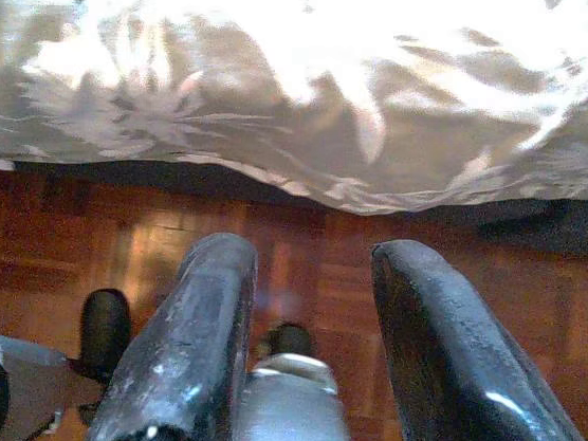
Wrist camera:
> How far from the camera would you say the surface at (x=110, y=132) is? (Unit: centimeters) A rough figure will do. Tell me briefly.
The estimated depth of the surface at (x=110, y=132) from the camera is 35 centimeters.
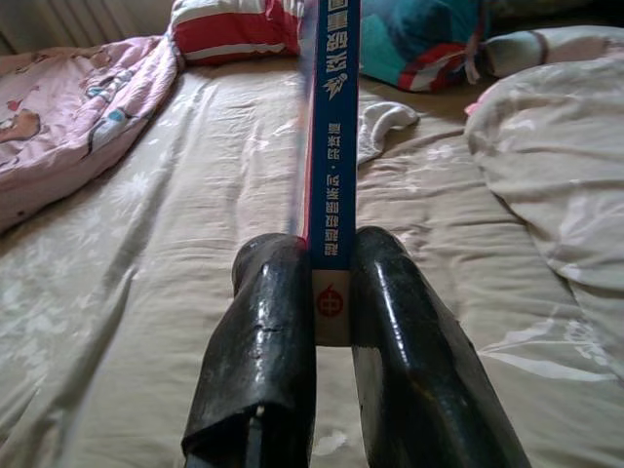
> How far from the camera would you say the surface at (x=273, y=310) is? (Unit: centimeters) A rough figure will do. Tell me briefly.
The estimated depth of the surface at (x=273, y=310) from the camera is 6 centimeters.
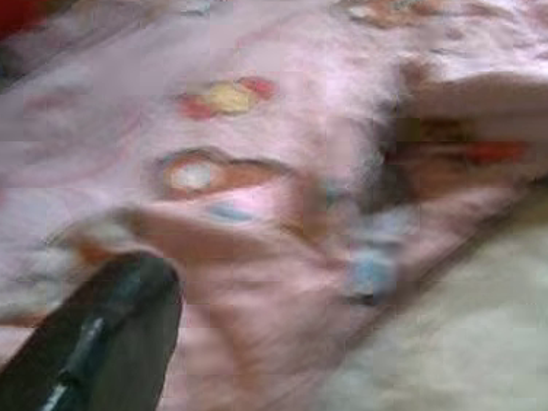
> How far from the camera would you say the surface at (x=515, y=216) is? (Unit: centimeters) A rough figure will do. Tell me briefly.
The estimated depth of the surface at (x=515, y=216) from the camera is 57 centimeters.
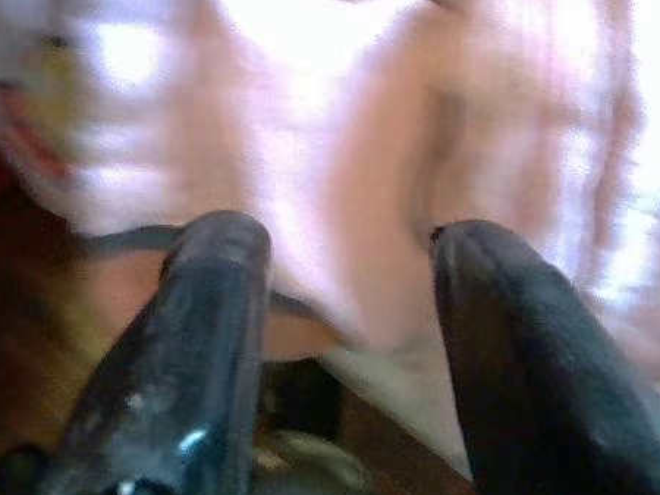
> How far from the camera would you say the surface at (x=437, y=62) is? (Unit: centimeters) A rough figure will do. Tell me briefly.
The estimated depth of the surface at (x=437, y=62) from the camera is 19 centimeters.
